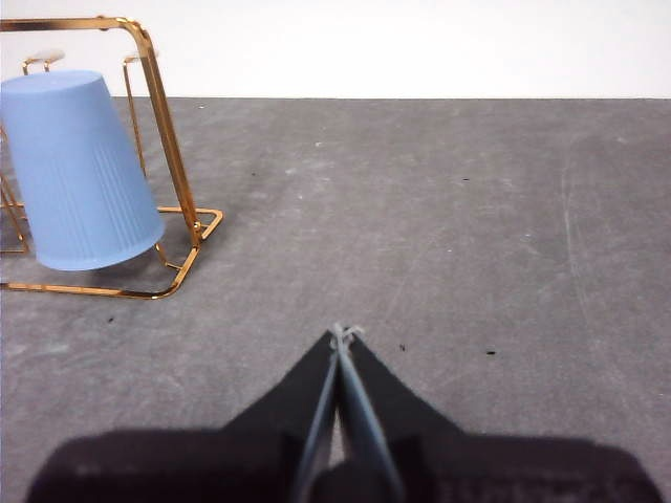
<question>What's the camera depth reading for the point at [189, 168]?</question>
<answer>In camera coordinates, the point at [189, 168] has a depth of 52.7 centimeters.</answer>
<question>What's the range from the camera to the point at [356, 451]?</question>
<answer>The distance from the camera to the point at [356, 451] is 9.8 centimeters.</answer>
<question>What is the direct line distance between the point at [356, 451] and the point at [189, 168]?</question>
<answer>The direct distance between the point at [356, 451] and the point at [189, 168] works out to 48.2 centimeters.</answer>
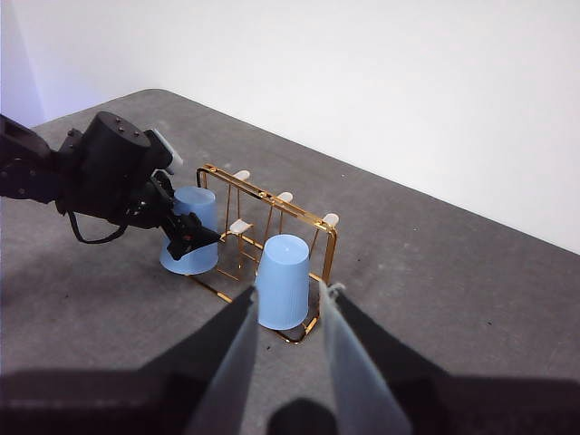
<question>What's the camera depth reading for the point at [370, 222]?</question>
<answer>In camera coordinates, the point at [370, 222] has a depth of 79.7 centimeters.</answer>
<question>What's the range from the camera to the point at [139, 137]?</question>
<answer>The distance from the camera to the point at [139, 137] is 44.0 centimeters.</answer>
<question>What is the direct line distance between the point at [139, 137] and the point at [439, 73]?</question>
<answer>The direct distance between the point at [139, 137] and the point at [439, 73] works out to 57.1 centimeters.</answer>
